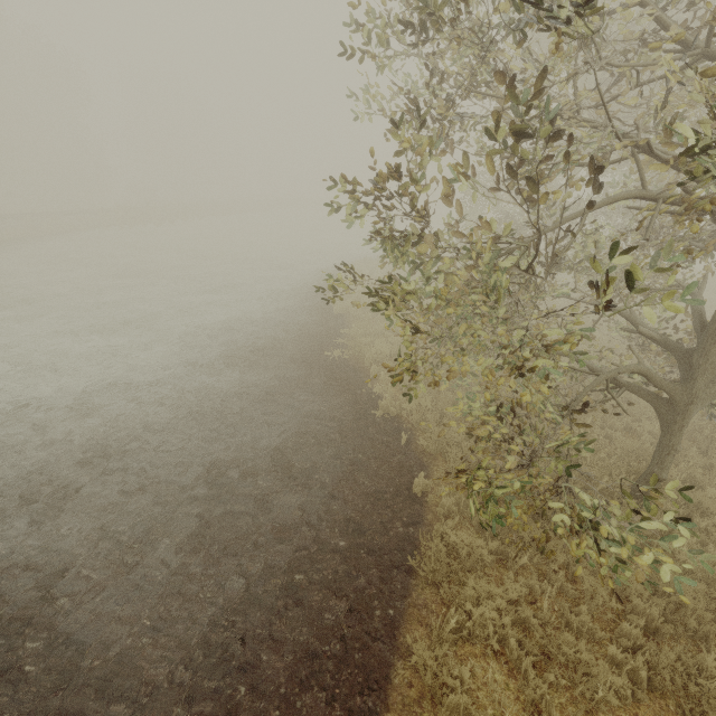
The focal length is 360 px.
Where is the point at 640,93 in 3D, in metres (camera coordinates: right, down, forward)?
(2.58, -2.42, 3.27)

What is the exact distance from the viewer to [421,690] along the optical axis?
372 centimetres

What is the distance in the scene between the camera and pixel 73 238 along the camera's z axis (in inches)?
976

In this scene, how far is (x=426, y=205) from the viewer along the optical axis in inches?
138

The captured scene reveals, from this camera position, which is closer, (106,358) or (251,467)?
(251,467)

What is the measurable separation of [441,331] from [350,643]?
367 centimetres

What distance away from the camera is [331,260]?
2317cm

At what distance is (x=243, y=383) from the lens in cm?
905

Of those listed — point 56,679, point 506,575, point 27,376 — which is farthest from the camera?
point 27,376

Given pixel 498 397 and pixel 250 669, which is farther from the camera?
pixel 498 397

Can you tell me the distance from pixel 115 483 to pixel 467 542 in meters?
5.64

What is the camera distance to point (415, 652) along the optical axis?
3.65 metres

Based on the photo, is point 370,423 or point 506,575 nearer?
point 506,575

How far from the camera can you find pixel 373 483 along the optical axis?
624cm

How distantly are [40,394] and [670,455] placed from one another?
482 inches

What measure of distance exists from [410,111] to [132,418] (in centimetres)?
761

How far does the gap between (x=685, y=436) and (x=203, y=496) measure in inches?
357

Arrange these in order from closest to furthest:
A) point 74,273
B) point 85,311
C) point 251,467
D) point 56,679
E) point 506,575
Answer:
point 56,679 < point 506,575 < point 251,467 < point 85,311 < point 74,273

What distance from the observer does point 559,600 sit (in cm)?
462

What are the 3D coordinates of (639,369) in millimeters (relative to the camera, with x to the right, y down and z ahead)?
(3595, 150, 4574)
